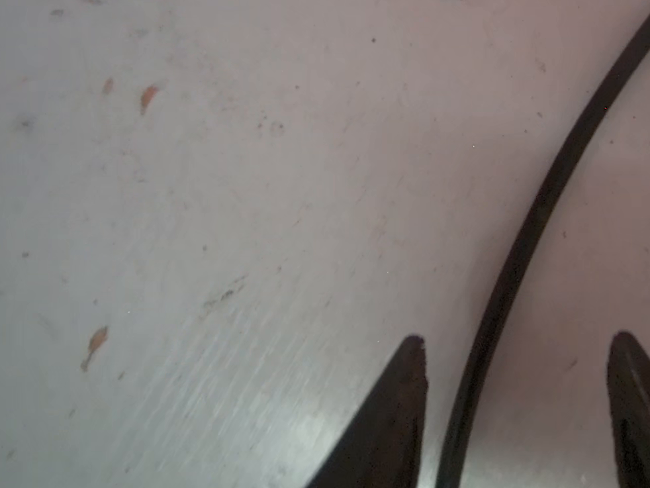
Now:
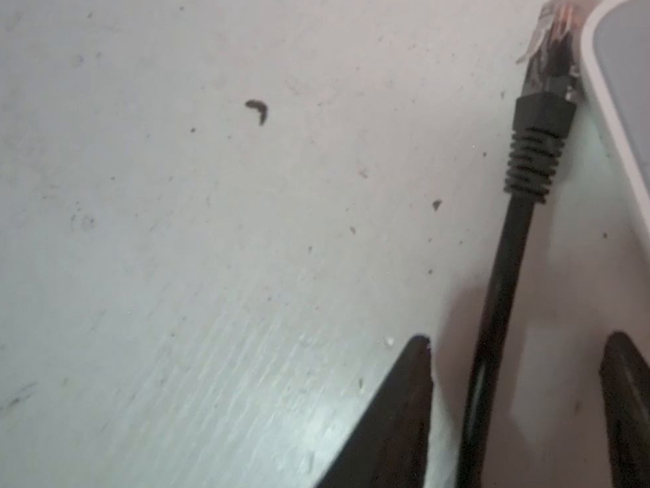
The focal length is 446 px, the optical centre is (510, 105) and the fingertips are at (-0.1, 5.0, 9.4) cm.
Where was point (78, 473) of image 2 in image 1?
[307, 344]
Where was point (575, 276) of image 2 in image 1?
out of view
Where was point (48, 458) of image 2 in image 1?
[274, 337]
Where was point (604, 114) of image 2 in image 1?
out of view
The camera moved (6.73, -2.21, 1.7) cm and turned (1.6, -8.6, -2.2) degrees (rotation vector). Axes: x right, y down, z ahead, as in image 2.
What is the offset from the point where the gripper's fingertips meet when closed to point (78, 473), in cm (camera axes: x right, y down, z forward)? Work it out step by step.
In image 1: (307, 344)
Lens distortion: small
Corrected for the turn = (307, 344) rotated by (-1.6, 8.6, 2.2) degrees = (372, 340)
Parallax in x = 372 - 78 = 294 px
Pixels from centre = 372 - 510 = -138 px
Depth = (focal length * move right - pixels from centre * move ahead) / parallax = (446 * 6.73 - (-138) * 1.7) / 294 = (3001.58 - (-234.6)) / 294 = 3236.18 / 294 = 11.0 cm
Right of the camera ≈ -10.7 cm
Down from the camera ≈ 8.5 cm
From the fingertips = (right, down, depth) - fingertips = (-10.7, 8.5, 11.0) - (-0.1, 5.0, 9.4) = (-10.6, 3.5, 1.6) cm
If I closed now, would that point be between the fingertips? no
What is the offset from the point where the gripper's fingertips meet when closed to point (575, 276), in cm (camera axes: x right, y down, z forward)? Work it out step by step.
In image 1: out of view, so can't triangulate
Depth by eye ≈ 10.2 cm
Right of the camera ≈ 1.5 cm
Down from the camera ≈ 3.7 cm
From the fingertips = (right, down, depth) - fingertips = (1.5, 3.7, 10.2) - (-0.1, 5.0, 9.4) = (1.6, -1.3, 0.8) cm
If I closed now, would that point be between the fingertips? maybe
